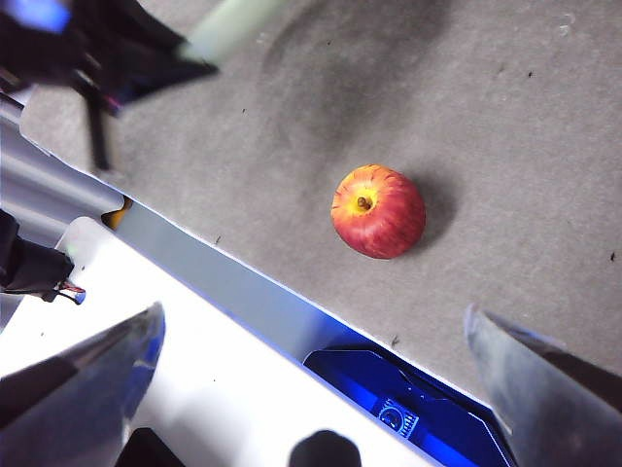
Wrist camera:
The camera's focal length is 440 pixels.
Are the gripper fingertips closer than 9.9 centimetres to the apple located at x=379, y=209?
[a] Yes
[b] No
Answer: b
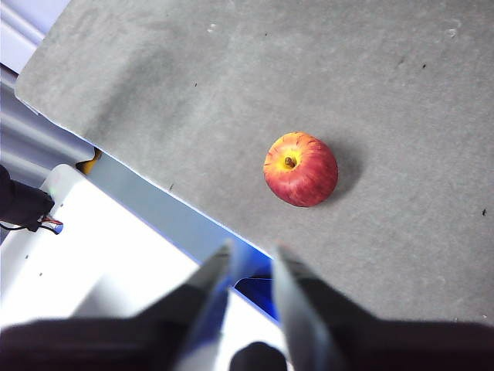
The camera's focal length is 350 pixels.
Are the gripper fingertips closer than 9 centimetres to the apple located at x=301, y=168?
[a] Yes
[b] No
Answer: b
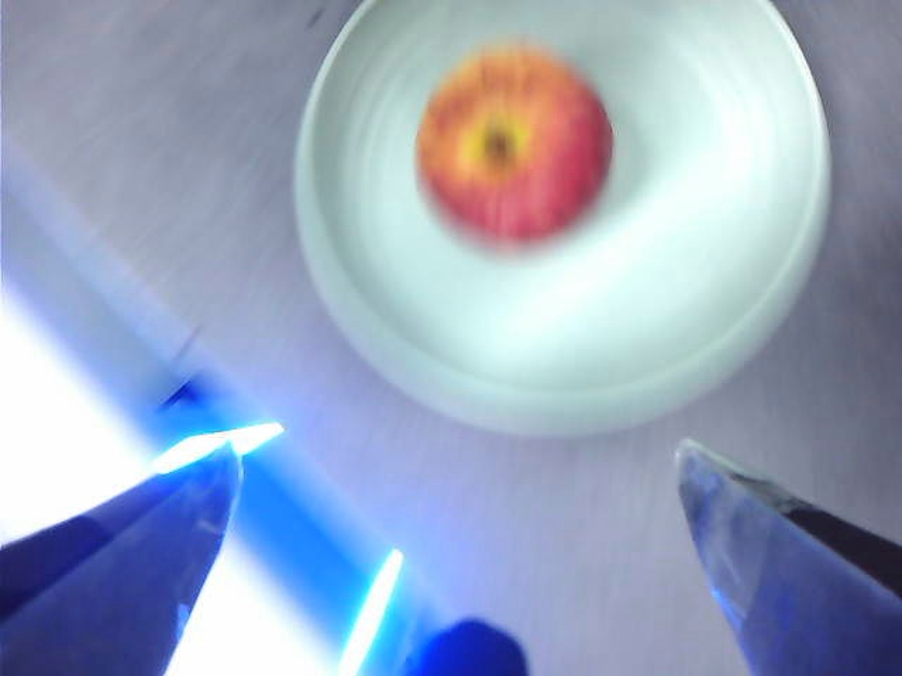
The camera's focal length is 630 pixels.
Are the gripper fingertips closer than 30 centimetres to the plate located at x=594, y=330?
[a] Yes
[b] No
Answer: a
